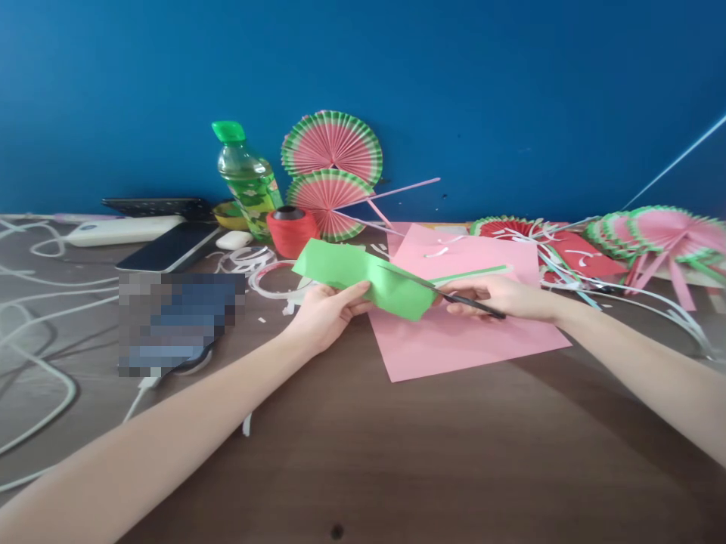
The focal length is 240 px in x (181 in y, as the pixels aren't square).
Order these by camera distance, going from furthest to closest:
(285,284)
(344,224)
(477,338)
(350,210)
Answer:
(350,210)
(344,224)
(285,284)
(477,338)

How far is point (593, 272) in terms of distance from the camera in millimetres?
337

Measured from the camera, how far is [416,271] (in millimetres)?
354

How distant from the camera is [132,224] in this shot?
1.368 ft

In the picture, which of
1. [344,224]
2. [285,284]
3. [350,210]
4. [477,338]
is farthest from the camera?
[350,210]

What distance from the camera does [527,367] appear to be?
9.45 inches

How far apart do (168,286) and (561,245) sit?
1.877 feet

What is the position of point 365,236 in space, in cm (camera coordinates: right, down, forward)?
(0.5, -8.5, 43.9)

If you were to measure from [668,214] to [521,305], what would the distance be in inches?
16.06

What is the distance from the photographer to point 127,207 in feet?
1.397

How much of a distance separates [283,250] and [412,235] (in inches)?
8.21

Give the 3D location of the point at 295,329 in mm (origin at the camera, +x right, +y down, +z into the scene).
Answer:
(-64, 72, 231)

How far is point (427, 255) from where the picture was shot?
0.371 meters

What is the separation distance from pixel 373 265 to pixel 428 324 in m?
0.116

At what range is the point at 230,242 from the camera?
0.401 m

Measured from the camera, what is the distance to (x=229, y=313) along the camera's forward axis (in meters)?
0.301

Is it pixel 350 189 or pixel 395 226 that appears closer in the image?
pixel 350 189

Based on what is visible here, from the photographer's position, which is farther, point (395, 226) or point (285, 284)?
point (395, 226)

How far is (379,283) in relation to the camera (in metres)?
0.261

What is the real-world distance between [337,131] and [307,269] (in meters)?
0.255

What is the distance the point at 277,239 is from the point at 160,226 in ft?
0.690

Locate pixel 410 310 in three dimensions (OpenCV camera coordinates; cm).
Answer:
(5.2, 5.5, 25.4)
